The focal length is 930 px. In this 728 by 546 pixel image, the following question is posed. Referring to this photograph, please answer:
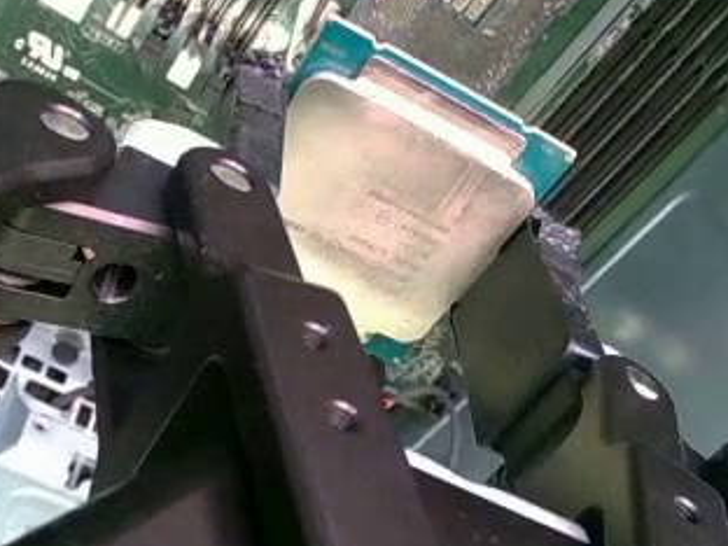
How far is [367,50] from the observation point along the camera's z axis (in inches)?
5.35

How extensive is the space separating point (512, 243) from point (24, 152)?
0.275ft

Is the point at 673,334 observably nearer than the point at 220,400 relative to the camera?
No

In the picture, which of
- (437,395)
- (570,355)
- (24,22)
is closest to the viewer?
(570,355)

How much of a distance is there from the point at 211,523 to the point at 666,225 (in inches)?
9.81

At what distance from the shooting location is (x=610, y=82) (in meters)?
0.275

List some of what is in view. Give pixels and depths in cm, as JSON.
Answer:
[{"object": "cpu", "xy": [404, 180], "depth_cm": 14.5}]

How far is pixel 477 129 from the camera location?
0.471 feet

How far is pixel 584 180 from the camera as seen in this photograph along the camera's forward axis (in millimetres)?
296

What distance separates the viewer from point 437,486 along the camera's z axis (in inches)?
3.49

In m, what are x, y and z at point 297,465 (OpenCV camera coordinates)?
(-0.005, 0.015, 0.070)

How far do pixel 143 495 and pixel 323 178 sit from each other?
8.1 centimetres

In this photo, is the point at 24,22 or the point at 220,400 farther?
the point at 24,22

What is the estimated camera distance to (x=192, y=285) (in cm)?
9.7

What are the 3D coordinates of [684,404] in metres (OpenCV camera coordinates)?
(0.085, 0.035, 0.250)

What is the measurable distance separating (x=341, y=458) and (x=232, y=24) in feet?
0.688

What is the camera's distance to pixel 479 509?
0.293 ft

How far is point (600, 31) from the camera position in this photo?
10.48 inches
